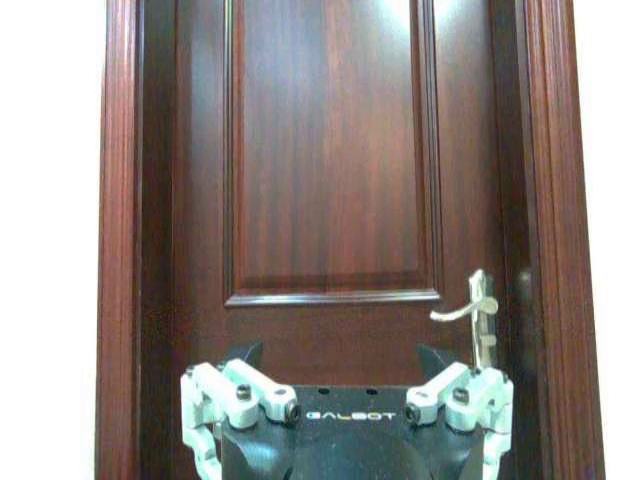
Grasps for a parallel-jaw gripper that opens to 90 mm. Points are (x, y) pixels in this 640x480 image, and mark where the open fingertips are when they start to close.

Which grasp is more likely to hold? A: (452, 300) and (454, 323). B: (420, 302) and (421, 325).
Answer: A

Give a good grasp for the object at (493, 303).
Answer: [[458, 298], [461, 322]]

